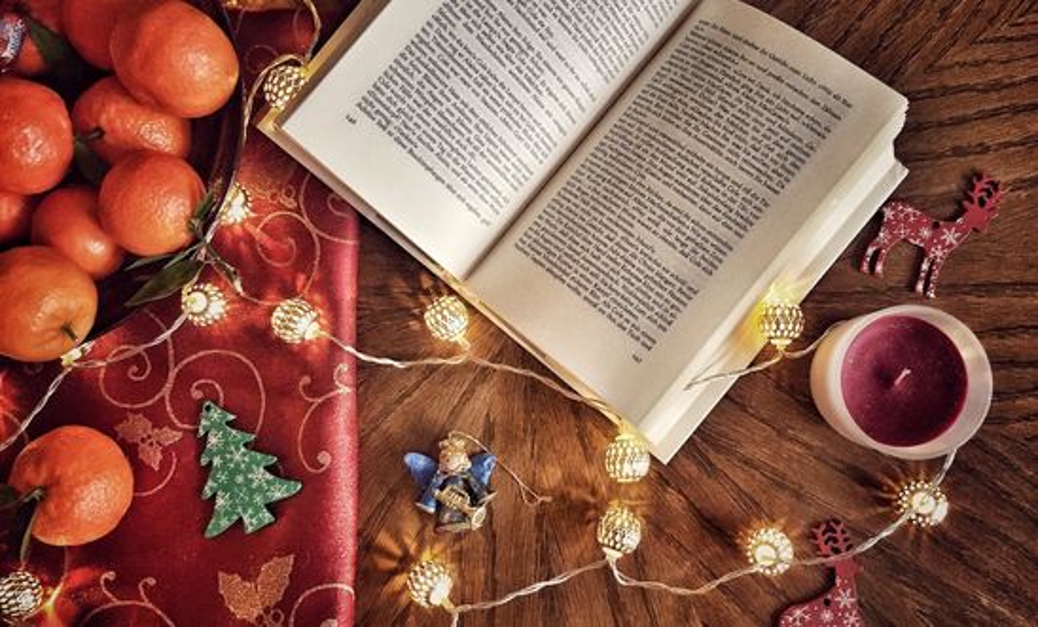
- What's the camera's distance to the green christmas tree ornament at (237, 476) (metres)?
- Roughly 0.793m.
- Less than 0.5m from the camera: is that where the orange fruit at (74, 483) is?
- No.
- Say whether point (929, 326) is located less than 0.37m from the camera that shot this.
- No.
